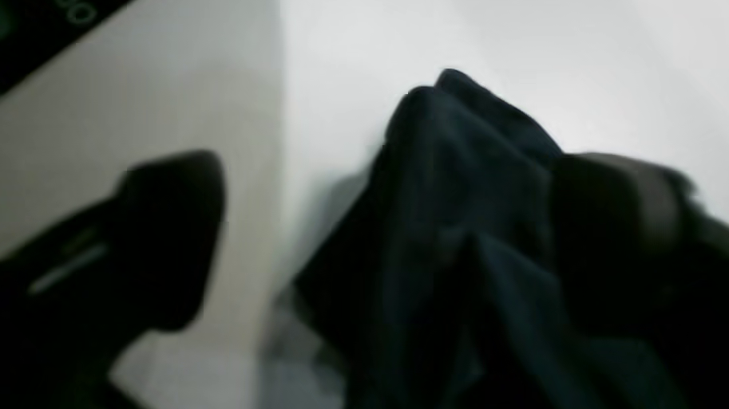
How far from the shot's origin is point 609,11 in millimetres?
232

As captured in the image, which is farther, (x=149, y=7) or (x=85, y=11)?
(x=85, y=11)

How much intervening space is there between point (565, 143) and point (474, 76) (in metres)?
0.054

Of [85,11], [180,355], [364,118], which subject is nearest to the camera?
[180,355]

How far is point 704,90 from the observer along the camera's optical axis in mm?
217

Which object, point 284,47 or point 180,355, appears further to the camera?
point 284,47

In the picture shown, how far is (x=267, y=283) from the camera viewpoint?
0.545 ft

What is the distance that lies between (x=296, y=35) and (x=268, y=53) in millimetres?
17

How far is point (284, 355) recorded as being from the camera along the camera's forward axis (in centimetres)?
15.7

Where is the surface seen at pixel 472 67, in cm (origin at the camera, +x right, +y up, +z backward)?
(5.3, 6.7, -21.0)

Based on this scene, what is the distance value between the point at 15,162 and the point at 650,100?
0.938 feet

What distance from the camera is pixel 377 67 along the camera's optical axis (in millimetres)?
206

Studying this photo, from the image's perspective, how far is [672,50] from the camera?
22.5 cm

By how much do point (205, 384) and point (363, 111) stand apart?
12.6 cm

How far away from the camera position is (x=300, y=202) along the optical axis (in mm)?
179

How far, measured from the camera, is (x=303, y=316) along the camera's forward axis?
162 millimetres

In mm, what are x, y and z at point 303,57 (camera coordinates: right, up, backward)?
(-28, 69, -205)

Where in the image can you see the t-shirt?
(447, 235)
